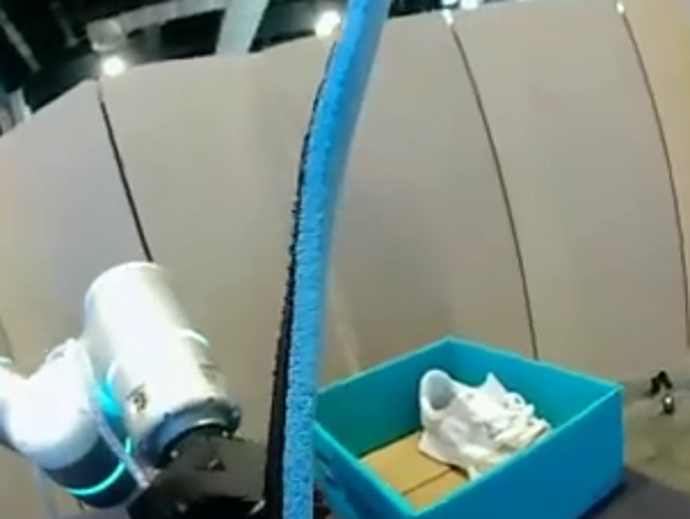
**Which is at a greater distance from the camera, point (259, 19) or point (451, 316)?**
Point (259, 19) sits farther back.

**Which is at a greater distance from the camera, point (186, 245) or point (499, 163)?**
Point (499, 163) sits farther back.

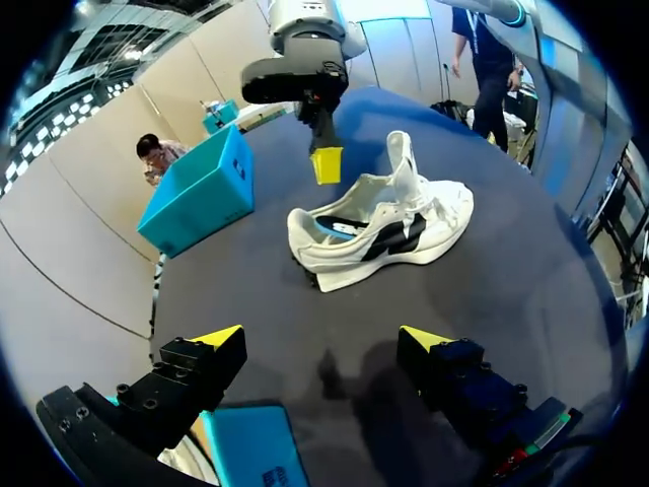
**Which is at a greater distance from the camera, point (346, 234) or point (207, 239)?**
Point (207, 239) sits farther back.

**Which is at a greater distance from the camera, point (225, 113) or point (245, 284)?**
Point (225, 113) sits farther back.

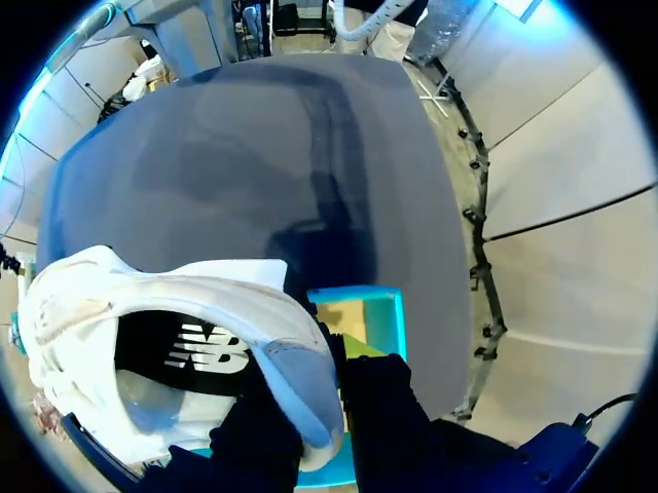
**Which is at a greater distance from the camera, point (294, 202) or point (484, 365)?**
Point (484, 365) sits farther back.

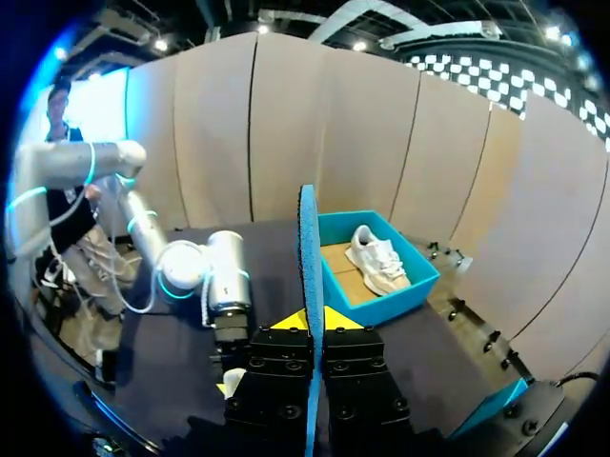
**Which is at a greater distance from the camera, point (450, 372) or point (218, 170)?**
Point (218, 170) sits farther back.

